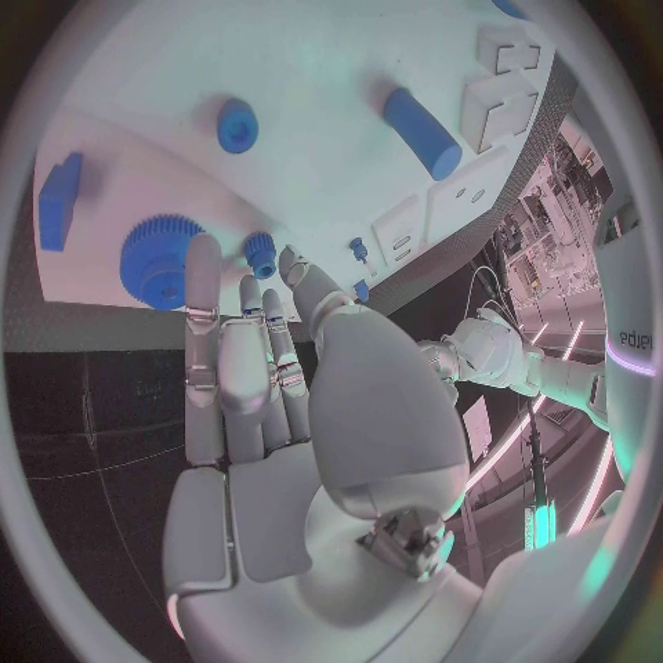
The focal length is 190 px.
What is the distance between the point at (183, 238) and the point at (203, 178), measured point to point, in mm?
The distance is about 29 mm.
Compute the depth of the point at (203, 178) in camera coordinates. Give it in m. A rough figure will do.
Estimated at 0.07 m.
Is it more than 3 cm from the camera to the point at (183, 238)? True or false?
true
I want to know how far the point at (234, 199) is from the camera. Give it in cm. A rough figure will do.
About 9 cm from the camera.
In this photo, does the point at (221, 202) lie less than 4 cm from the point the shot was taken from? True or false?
false
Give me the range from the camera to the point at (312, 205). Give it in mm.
It's roughly 113 mm from the lens.
